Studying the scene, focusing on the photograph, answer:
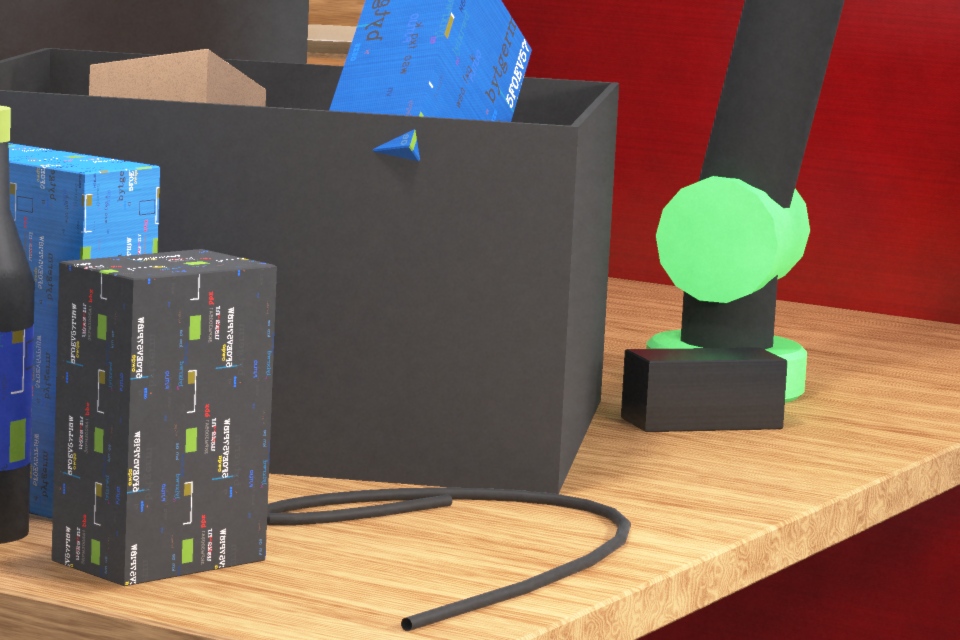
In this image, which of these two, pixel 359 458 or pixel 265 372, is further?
pixel 359 458

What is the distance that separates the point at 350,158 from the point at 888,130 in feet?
2.703

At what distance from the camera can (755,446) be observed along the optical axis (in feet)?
6.406

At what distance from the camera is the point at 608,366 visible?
7.236 ft

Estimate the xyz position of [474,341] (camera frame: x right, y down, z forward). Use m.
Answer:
(-0.003, 0.013, 1.776)

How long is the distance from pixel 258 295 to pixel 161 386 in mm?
75

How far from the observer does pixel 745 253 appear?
6.781 feet

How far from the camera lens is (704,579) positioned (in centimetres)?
165.8

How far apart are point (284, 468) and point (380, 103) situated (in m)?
0.226

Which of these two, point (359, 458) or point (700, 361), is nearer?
point (359, 458)

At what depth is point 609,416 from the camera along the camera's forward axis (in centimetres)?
202.5

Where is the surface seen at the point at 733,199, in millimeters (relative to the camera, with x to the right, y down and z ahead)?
(174, -83, 2064)

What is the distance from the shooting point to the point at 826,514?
180.3 centimetres

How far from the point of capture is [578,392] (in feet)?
6.177

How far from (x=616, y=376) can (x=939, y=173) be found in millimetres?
434

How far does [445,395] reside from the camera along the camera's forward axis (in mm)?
1784

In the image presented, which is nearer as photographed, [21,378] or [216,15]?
[21,378]

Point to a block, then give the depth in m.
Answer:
(703, 389), 1.986 m
